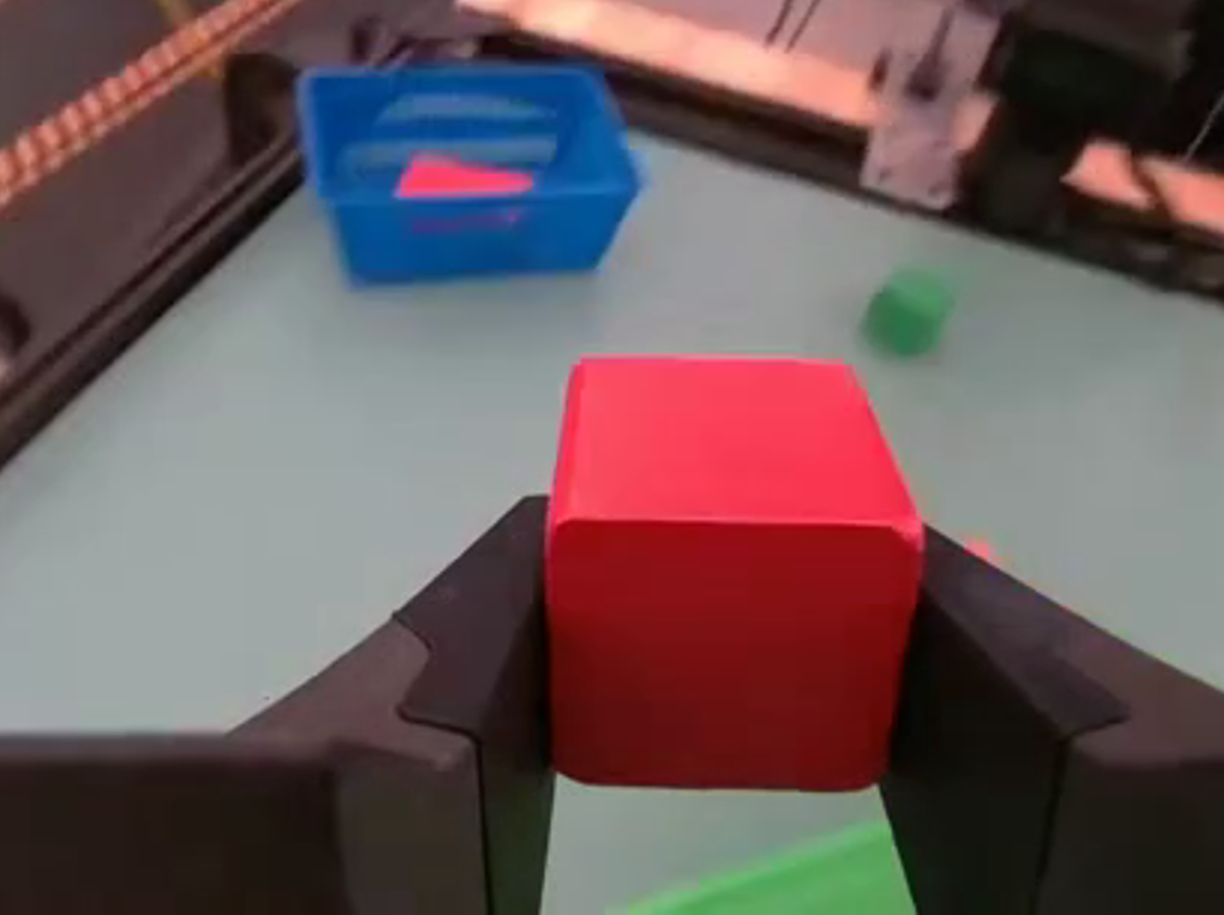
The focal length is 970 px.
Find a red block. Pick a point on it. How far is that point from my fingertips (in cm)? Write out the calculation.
Where the fingertips would meet: pixel (701, 555), depth ≈ 11.0 cm
Red block: pixel (734, 542), depth ≈ 7.9 cm
Forward = object depth − fingertip depth = 7.9 − 11.0 = -3.1 cm
Right of the fingertips ≈ 0.0 cm
Down from the fingertips ≈ -0.6 cm
Total distance = √(forward² + right² + down²) = √((-3.1)² + 0.0² + (-0.6)²) = 3.2 cm
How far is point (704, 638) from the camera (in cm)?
8.2
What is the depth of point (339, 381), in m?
0.416
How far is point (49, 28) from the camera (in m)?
2.129
